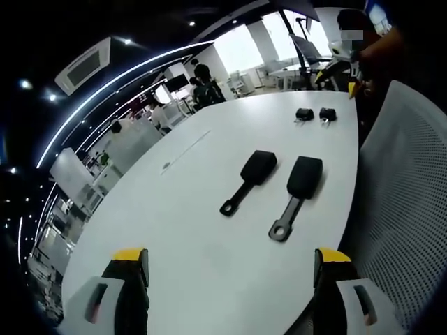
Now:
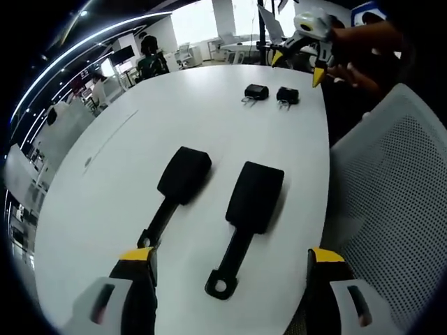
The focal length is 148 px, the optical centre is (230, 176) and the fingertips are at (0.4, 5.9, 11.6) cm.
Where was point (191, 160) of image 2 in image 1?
[263, 157]
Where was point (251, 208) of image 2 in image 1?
[302, 181]
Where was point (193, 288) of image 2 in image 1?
[260, 235]
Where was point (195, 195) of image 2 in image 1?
[266, 180]
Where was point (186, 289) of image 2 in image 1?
[254, 236]
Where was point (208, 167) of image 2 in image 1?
[275, 163]
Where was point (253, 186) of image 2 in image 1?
[303, 169]
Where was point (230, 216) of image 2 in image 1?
[289, 186]
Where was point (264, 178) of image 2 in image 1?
[310, 164]
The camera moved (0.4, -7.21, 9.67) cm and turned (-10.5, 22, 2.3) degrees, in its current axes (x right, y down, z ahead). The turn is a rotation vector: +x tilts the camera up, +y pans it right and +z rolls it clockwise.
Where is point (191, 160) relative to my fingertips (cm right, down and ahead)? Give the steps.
Same point in image 1: (263, 157)
Lens distortion: small
Corrected for the turn = (263, 157) rotated by (10.5, -22, -2.3) degrees = (204, 128)
Parallax in y = 128 - 160 = -32 px
Pixels from centre = 128 - 176 = -48 px
Depth = (focal length · move down - pixels from centre · move ahead) / parallax = (148 · (-7.21) - (-48) · 9.67) / (-32) = (-1067.08 - (-464.16)) / (-32) = -602.92 / (-32) = 18.8 cm
Right of the camera ≈ -5.2 cm
Down from the camera ≈ -2.2 cm
Offset = (right, down, depth) - fingertips = (-5.2, -2.2, 18.8) - (0.4, 5.9, 11.6) = (-5.6, -8.1, 7.2) cm
Between the fingers? no
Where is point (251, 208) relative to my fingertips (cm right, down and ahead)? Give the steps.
Same point in image 1: (302, 181)
Lens distortion: small
Corrected for the turn = (302, 181) rotated by (10.5, -22, -2.3) degrees = (240, 153)
Parallax in y = 153 - 208 = -55 px
Pixels from centre = 153 - 176 = -23 px
Depth = (focal length · move down - pixels from centre · move ahead) / parallax = (148 · (-7.21) - (-23) · 9.67) / (-55) = (-1067.08 - (-222.41)) / (-55) = -844.67 / (-55) = 15.4 cm
Right of the camera = (x - centre x) · depth / focal length = (251 - 230) · 15.4 / 148 = 2.2 cm
Down from the camera = (y - centre y) · depth / focal length = (208 - 176) · 15.4 / 148 = 3.3 cm
Offset = (right, down, depth) - fingertips = (2.2, 3.3, 15.4) - (0.4, 5.9, 11.6) = (1.8, -2.6, 3.8) cm
Between the fingers? no
